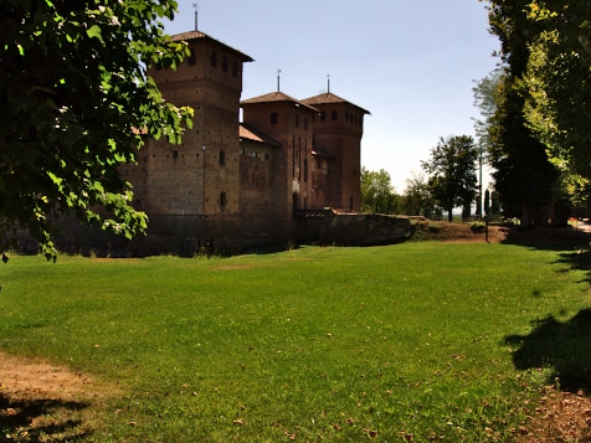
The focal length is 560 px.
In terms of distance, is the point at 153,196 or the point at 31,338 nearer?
the point at 31,338

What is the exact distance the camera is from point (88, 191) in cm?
629

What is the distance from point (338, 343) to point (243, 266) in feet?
57.9

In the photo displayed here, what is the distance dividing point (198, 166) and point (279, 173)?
11.4m

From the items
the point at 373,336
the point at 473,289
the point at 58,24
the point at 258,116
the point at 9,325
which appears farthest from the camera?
the point at 258,116

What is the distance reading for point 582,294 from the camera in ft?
45.1

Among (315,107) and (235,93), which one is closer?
(235,93)

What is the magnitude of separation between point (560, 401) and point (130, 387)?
5157 mm

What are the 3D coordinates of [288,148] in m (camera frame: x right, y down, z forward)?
(-0.59, -6.36, 48.26)

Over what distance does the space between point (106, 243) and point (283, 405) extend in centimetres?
3649

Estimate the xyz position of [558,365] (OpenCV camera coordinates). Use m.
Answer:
(3.49, 1.91, 7.40)

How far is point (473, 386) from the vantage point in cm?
679

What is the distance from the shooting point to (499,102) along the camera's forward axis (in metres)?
41.3

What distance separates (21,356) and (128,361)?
193cm

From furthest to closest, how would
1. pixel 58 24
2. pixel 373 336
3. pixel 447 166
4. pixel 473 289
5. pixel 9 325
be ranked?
pixel 447 166 → pixel 473 289 → pixel 9 325 → pixel 373 336 → pixel 58 24

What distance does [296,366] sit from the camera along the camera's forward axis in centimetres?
797

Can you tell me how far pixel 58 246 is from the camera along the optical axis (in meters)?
40.1

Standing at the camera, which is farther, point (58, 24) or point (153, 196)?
point (153, 196)

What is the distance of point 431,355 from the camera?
8.37m

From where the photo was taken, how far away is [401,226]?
1744 inches

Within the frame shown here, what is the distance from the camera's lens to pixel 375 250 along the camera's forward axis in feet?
122

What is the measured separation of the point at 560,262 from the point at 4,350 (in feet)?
68.8

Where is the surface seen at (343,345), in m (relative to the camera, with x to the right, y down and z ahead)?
(0.79, 2.05, 9.21)
